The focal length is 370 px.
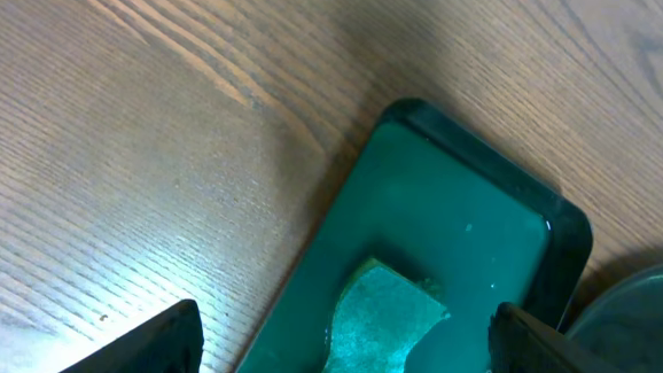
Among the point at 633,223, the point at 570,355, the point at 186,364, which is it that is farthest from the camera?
the point at 633,223

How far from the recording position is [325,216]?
0.861 feet

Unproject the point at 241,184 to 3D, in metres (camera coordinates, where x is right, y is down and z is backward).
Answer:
(-0.060, -0.001, -0.254)

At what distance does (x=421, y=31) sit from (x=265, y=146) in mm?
151

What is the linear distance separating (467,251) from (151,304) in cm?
22.5

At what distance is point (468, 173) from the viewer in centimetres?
28.6

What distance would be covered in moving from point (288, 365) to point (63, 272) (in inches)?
5.96

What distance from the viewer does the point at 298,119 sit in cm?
26.5

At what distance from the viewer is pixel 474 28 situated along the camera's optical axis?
0.976ft

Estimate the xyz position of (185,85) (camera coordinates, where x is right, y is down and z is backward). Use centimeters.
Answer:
(-9.6, -6.7, -25.0)

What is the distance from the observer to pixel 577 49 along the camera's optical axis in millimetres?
318

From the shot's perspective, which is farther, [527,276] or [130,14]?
[527,276]

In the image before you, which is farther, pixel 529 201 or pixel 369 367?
pixel 529 201

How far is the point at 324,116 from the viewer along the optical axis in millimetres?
269

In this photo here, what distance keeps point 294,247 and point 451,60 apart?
0.621 feet

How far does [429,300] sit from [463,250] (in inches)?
2.22

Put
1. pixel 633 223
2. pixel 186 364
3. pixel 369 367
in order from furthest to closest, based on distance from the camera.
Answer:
pixel 633 223, pixel 369 367, pixel 186 364

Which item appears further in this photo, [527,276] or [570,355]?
[527,276]

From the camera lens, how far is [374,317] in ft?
0.787

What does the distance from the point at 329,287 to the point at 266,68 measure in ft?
0.521

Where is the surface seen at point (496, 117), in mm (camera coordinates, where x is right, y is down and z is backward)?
(134, -56, -297)

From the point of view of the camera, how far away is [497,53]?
0.301 meters

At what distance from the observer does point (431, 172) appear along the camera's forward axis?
0.918 feet
